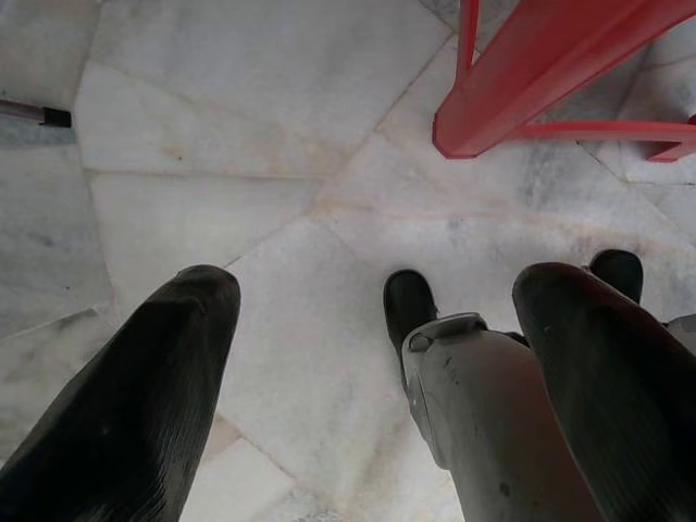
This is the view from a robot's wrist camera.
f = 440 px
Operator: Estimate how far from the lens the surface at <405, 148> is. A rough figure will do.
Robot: approximately 625 mm
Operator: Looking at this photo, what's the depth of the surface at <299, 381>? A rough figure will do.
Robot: approximately 648 mm
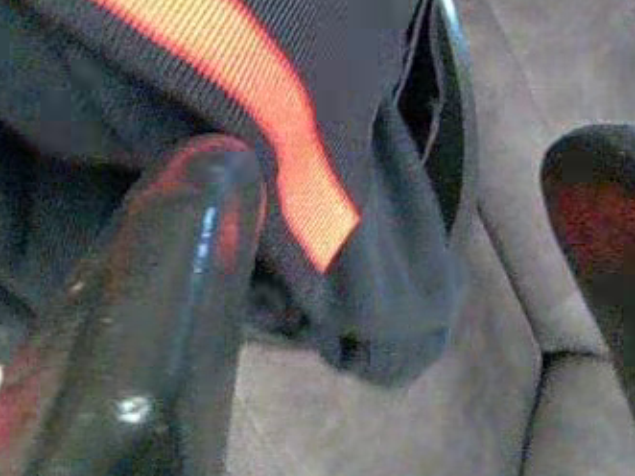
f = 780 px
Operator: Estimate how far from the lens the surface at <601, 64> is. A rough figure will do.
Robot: approximately 928 mm
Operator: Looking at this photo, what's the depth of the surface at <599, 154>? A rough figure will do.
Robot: approximately 92 mm
